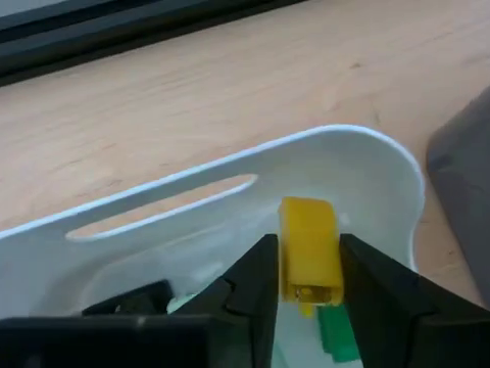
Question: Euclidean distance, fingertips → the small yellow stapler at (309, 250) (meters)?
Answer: 0.010 m away.

